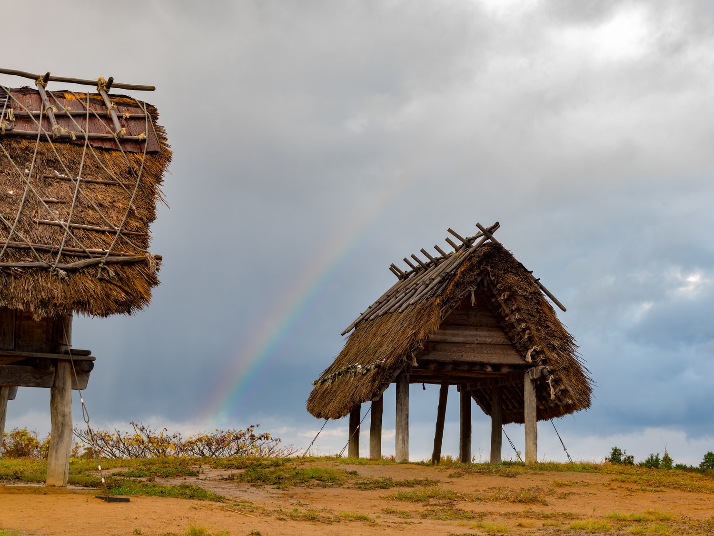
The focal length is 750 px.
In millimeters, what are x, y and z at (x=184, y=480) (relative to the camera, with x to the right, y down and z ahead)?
(-3744, 4635, 16460)

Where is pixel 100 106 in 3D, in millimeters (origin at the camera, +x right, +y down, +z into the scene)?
(-5893, -3700, 17421)

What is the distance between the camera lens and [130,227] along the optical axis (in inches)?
590

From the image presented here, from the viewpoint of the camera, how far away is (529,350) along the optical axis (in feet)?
65.2

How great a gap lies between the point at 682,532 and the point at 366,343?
11288 mm

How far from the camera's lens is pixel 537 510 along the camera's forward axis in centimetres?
1333

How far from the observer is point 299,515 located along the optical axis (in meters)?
11.7

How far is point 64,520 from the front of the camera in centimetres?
1024

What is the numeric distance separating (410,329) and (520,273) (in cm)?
372

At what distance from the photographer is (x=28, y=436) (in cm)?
2558

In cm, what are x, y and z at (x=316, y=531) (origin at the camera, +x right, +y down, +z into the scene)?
(-55, 361, 1032)

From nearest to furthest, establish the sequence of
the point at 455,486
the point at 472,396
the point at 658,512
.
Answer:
the point at 658,512
the point at 455,486
the point at 472,396

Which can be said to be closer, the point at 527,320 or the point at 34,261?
the point at 34,261

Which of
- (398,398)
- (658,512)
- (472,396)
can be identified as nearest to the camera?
(658,512)

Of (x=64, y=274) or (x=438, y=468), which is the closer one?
(x=64, y=274)

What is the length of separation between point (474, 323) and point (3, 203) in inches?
466

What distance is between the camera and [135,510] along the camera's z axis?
10996 millimetres

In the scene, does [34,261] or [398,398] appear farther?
[398,398]

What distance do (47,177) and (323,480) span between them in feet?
27.8

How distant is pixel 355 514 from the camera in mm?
12111

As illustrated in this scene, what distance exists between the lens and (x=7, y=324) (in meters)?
13.5

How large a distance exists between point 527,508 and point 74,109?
503 inches

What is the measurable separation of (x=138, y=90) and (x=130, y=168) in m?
2.81
